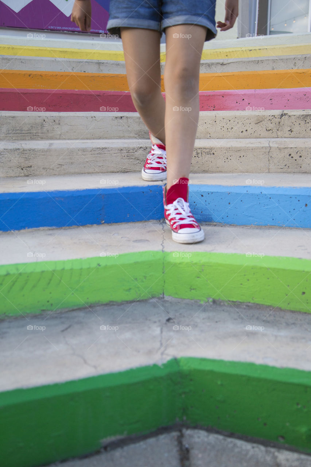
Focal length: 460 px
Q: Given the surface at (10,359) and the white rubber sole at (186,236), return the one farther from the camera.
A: The white rubber sole at (186,236) is further away.
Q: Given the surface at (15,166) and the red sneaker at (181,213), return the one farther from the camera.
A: The surface at (15,166) is further away.
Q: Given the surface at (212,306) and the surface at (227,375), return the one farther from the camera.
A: The surface at (212,306) is further away.
